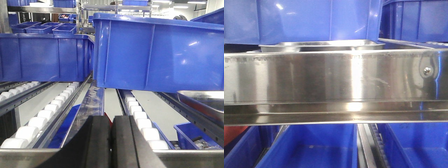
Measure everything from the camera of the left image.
Question: camera to pixel 220,36 longer than camera to pixel 154,144? (yes/no)
Answer: Yes

Question: Could you estimate how far pixel 12,87 is from the camera?
Answer: Approx. 0.641 meters

Question: closest to cam between pixel 16,146 and pixel 213,87?
Answer: Pixel 16,146

Question: Need depth of pixel 211,158 from the camera.
Answer: Approx. 0.173 meters

Question: Measure the straight-line distance from pixel 154,144 to pixel 12,87.
Answer: Approx. 0.580 meters

Question: does pixel 186,29 exceed 0.8 meters in distance from the camera
(yes/no)
Answer: No

